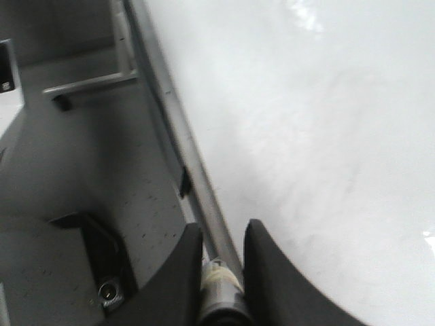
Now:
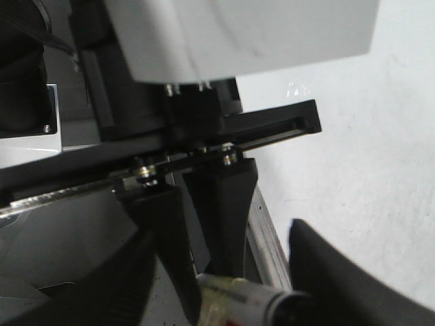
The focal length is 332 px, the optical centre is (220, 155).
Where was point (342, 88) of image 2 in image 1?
[243, 18]
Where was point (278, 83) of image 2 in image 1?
[193, 16]
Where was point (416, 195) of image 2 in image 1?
[296, 113]
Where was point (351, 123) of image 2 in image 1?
[250, 52]
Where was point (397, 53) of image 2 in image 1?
out of view
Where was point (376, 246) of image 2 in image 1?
[268, 158]
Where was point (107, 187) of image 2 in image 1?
moved
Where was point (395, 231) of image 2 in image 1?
[281, 145]
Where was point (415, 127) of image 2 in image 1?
[297, 52]
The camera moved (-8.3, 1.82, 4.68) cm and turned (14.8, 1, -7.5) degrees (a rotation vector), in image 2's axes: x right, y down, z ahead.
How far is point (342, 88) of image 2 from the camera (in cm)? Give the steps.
Match in image 1: (243, 18)
Lens distortion: small
Without the rotation = (243, 18) rotated by (-14.8, -1, 7.5) degrees = (247, 114)
Parallax in x = 247 - 342 = -95 px
Pixels from centre = 247 - 220 = 27 px
Depth = (focal length * move right - pixels from centre * move ahead) / parallax = (332 * (-8.3) - 27 * 4.68) / (-95) = (-2755.6 - 126.36) / (-95) = -2881.96 / (-95) = 30.3 cm
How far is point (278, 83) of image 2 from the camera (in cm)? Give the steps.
Match in image 1: (193, 16)
Lens distortion: small
Without the rotation = (193, 16) rotated by (-14.8, -1, 7.5) degrees = (201, 106)
Parallax in x = 201 - 278 = -77 px
Pixels from centre = 201 - 220 = -19 px
Depth = (focal length * move right - pixels from centre * move ahead) / parallax = (332 * (-8.3) - (-19) * 4.68) / (-77) = (-2755.6 - (-88.92)) / (-77) = -2666.68 / (-77) = 34.6 cm
